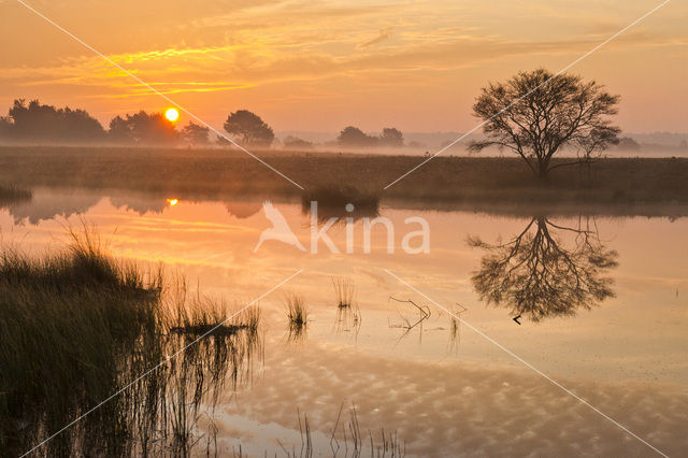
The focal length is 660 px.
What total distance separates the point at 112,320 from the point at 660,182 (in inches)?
1793

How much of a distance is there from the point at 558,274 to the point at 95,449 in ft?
44.1

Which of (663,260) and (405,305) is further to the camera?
(663,260)

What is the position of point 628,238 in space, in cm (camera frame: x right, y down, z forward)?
(1057, 34, 2453)

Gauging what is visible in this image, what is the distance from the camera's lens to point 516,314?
41.7 ft

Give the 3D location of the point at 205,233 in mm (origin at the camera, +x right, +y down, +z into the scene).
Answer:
(-5050, 177, 24125)

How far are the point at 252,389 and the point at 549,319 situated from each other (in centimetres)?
651

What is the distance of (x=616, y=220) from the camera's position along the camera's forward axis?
30516 mm

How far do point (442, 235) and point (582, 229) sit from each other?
22.4ft

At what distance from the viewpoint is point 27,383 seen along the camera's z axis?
23.7 feet

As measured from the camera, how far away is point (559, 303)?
539 inches

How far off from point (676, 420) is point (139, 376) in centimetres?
604

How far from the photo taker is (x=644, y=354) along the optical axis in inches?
389

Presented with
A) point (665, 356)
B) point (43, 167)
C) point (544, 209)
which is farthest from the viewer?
point (43, 167)

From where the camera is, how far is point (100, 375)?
23.8 ft

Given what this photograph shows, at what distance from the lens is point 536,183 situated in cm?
4500

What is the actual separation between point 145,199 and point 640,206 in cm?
2883

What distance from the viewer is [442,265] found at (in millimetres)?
18266

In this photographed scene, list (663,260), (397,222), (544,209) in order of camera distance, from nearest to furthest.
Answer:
(663,260) < (397,222) < (544,209)

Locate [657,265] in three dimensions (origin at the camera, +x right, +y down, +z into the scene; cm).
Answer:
(880, 101, 1853)

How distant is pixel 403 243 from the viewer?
72.5 feet

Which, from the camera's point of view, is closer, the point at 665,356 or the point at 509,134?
the point at 665,356

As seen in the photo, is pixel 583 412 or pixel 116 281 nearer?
pixel 583 412
